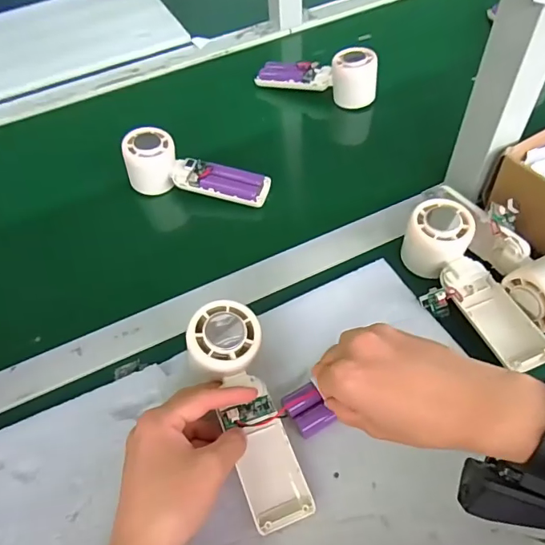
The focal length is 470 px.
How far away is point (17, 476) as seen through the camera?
0.34 m

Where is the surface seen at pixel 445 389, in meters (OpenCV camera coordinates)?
(0.096, 0.065, 0.258)

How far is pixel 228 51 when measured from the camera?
0.75 meters

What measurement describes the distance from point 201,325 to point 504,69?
1.069 ft

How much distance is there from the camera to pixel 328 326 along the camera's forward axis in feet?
1.38

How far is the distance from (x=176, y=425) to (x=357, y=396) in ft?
0.39

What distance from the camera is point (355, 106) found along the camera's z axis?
63.6cm

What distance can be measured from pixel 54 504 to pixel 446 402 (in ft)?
0.93

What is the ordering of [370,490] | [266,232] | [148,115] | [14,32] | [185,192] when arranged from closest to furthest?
[370,490] → [185,192] → [14,32] → [148,115] → [266,232]

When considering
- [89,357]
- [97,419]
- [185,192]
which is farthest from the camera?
[185,192]

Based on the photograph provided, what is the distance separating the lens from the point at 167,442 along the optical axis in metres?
0.29

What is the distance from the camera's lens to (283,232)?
3.327 feet

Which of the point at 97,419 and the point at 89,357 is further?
the point at 89,357

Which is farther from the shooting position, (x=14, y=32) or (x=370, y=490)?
(x=14, y=32)

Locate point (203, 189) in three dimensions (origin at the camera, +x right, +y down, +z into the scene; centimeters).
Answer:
(-7.7, -9.2, 52.5)

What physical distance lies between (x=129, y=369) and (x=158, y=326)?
47mm

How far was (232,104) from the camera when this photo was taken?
0.89 m

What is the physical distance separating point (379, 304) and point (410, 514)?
0.18m

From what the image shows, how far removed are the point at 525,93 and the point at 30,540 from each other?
1.737 feet

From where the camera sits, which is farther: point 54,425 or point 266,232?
point 266,232

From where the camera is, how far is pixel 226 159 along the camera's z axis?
37.56 inches

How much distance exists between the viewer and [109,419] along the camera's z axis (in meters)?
0.37

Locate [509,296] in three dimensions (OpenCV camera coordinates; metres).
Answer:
(0.203, 0.021, 0.403)
